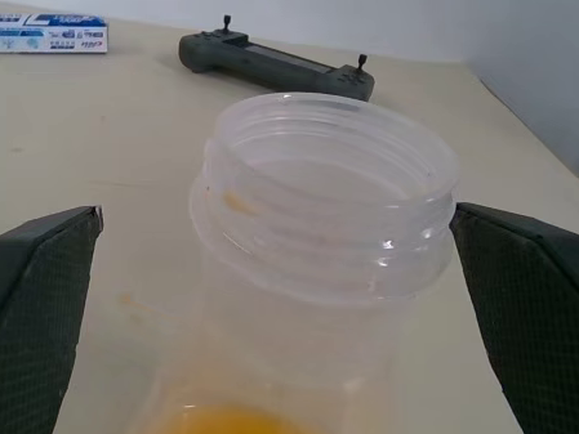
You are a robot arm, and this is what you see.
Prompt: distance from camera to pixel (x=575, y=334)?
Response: Relative to the camera, pixel (x=575, y=334) sits at a depth of 69 millimeters.

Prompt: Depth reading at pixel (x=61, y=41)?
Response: From the lens, pixel (x=61, y=41) is about 547 millimeters away.

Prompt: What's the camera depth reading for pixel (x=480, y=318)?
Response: The range from the camera to pixel (x=480, y=318) is 93 millimeters.

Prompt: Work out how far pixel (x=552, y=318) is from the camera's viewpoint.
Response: Pixel (x=552, y=318) lies at roughly 73 millimeters from the camera.

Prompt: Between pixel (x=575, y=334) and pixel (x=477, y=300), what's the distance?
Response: Pixel (x=575, y=334) and pixel (x=477, y=300) are 26 millimeters apart.

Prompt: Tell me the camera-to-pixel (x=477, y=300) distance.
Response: Pixel (x=477, y=300) lies at roughly 94 millimeters from the camera.

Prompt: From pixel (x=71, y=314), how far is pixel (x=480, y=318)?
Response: Pixel (x=480, y=318) lies at a distance from pixel (x=71, y=314) of about 71 millimeters.

